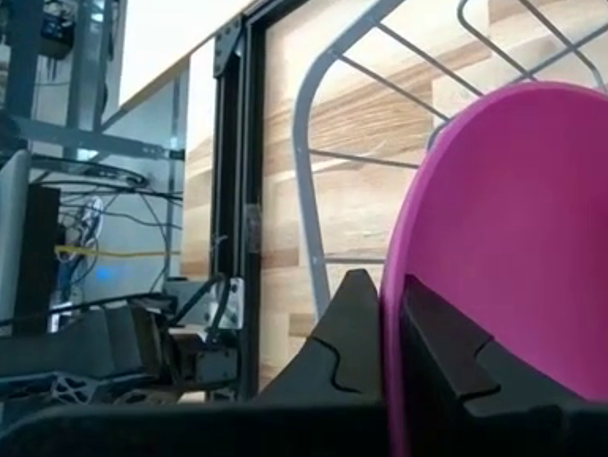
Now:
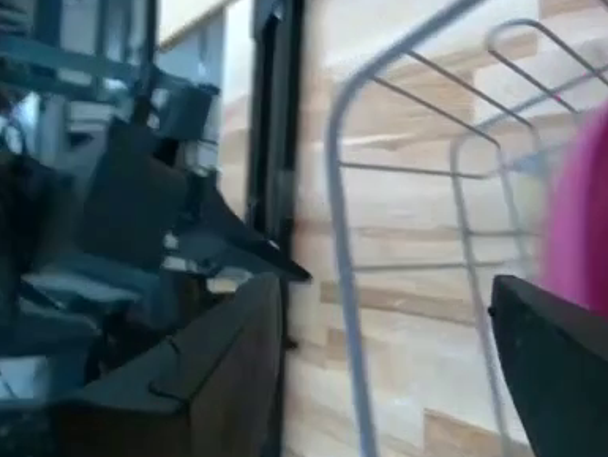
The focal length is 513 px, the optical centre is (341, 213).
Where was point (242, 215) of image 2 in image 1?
[206, 257]
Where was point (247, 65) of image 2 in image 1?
[211, 107]
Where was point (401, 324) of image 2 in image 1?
hidden
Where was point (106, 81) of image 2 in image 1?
[78, 152]
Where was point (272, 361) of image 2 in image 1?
on the gripper
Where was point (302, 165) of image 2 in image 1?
[268, 197]
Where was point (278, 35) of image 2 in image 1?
[240, 72]
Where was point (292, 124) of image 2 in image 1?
[256, 157]
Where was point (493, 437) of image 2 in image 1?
out of view
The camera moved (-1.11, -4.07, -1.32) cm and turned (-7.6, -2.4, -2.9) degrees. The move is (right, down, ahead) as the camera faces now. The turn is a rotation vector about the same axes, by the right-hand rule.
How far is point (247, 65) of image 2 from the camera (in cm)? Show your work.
Match in image 1: (211, 107)
Lens distortion: small
Without the rotation = (211, 107) rotated by (7.6, 2.4, 2.9) degrees = (237, 29)
Disparity in y = 29 − 65 = -36 px
Pixels from centre = 29 − 213 = -184 px
Depth = (focal length × move down − pixels from centre × move ahead) / disparity = (513 × (-4.07) − (-184) × (-1.32)) / (-36) = (-2087.91 − 242.88) / (-36) = -2330.79 / (-36) = 64.7 cm
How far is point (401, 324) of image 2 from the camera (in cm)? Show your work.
Match in image 1: hidden, so can't triangulate
Estimated depth ≈ 42.9 cm
